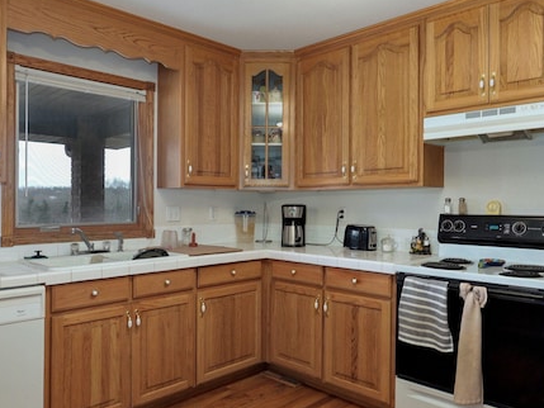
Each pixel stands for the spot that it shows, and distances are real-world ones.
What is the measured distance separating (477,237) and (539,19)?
3.84ft

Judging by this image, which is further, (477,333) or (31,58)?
(31,58)

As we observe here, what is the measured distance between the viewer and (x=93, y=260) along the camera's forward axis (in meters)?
2.84

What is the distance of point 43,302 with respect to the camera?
2.18m

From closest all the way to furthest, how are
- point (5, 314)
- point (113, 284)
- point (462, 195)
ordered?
point (5, 314) < point (113, 284) < point (462, 195)

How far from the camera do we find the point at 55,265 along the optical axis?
255 centimetres

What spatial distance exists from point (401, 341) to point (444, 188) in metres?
1.06

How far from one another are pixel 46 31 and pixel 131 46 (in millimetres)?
492

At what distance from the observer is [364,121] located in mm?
3059

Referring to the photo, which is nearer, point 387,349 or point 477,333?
point 477,333

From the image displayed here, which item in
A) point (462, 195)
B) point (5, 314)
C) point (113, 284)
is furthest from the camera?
point (462, 195)

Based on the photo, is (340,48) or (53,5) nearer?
(53,5)

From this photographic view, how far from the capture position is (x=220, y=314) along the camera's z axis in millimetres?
2972

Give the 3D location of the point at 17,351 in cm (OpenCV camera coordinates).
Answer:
(-112, 65, 208)

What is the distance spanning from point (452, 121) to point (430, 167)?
1.16ft

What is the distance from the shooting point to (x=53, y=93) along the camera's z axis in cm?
287

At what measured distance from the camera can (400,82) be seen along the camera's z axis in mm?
2880

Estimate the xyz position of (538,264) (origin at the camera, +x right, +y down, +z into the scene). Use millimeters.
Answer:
(1404, 318, 2487)

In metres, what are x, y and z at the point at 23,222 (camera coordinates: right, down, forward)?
(-1.43, 0.11, 2.74)

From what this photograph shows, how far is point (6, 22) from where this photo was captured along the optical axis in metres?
2.37

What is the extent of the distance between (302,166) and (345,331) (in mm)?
1225

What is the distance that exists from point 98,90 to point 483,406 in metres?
2.80

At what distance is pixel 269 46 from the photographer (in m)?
3.40
